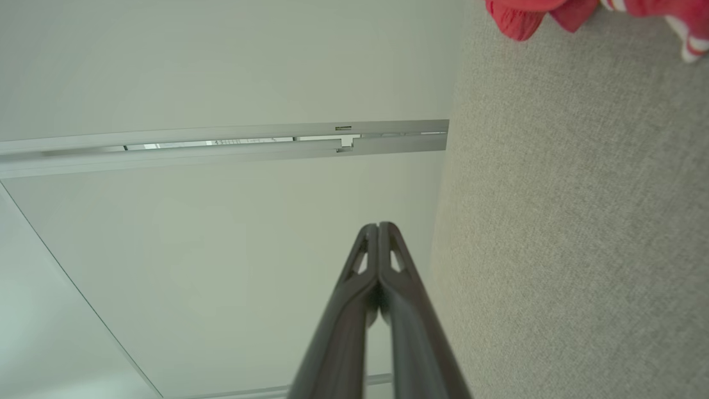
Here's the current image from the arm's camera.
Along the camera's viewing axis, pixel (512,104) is 218 millimeters out.
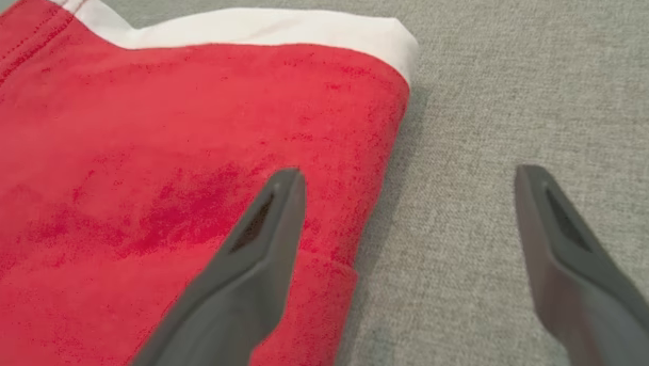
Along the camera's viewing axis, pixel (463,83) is 183 millimeters out.
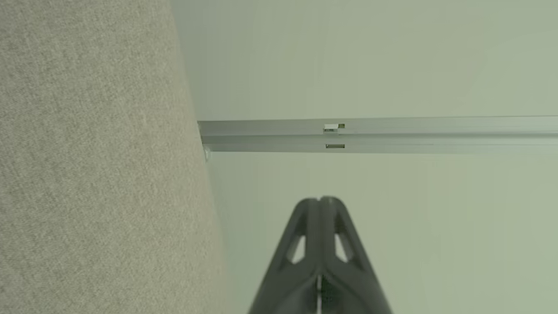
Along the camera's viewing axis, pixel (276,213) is 798 millimeters out.
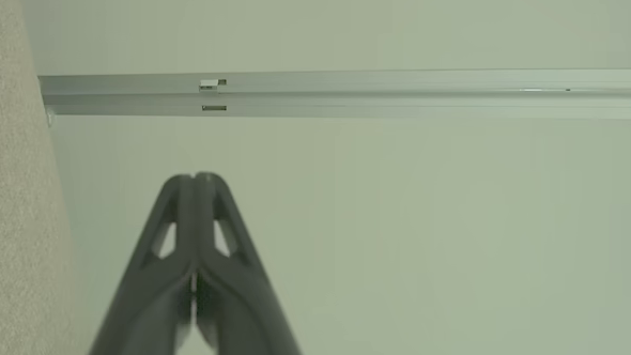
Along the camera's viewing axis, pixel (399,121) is 750 millimeters out.
